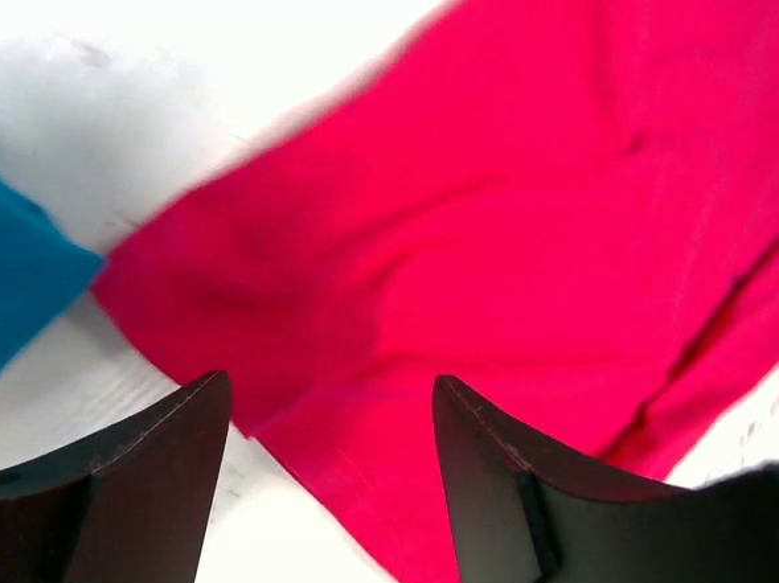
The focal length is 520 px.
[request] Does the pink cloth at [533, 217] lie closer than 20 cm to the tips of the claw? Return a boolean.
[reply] True
